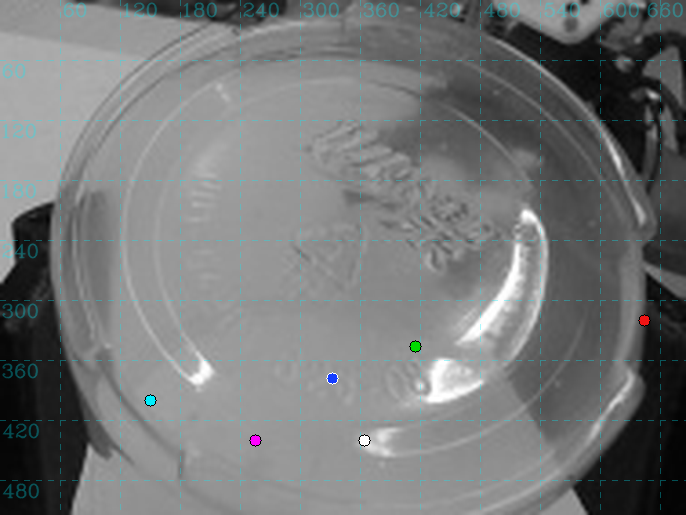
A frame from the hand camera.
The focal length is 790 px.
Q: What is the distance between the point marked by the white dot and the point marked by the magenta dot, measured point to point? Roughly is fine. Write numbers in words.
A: one centimetre
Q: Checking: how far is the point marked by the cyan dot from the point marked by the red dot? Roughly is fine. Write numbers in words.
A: five centimetres
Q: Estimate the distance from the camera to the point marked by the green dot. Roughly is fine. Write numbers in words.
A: eight centimetres
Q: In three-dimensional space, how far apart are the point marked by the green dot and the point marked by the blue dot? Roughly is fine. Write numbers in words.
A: one centimetre
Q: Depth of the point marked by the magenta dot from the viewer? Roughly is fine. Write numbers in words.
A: eight centimetres
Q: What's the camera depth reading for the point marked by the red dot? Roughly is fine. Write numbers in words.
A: nine centimetres
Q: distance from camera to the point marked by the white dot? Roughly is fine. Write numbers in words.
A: eight centimetres
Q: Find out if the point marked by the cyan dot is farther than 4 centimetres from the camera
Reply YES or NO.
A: YES
